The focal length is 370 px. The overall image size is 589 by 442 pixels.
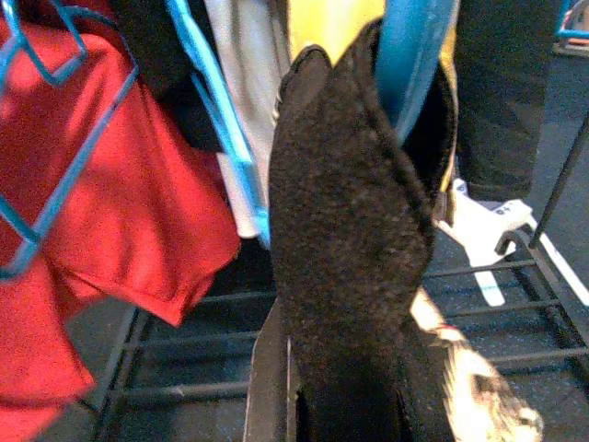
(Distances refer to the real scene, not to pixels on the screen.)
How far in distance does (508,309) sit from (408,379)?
877mm

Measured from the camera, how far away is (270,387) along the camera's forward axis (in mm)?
66

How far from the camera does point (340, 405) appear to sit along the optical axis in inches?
2.40

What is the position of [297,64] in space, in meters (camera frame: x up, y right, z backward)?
(0.034, 0.000, -0.084)

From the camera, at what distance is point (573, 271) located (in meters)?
0.893

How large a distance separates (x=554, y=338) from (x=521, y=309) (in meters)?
0.078

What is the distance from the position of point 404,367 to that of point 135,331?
940 mm

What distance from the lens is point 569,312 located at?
77.7cm

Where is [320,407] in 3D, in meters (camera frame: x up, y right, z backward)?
(-0.033, 0.004, -0.062)

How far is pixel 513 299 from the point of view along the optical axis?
0.837 meters

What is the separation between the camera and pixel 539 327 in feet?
2.575

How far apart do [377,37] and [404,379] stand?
56 mm

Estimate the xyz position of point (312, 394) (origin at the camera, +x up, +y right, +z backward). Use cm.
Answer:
(-3.0, 0.3, -6.2)

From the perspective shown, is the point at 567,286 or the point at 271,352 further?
the point at 567,286

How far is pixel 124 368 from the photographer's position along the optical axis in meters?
0.814

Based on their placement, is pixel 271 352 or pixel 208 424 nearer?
pixel 271 352

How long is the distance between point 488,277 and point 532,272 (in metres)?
0.105

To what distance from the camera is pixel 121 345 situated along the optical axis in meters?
0.841

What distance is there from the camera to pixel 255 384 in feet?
0.226
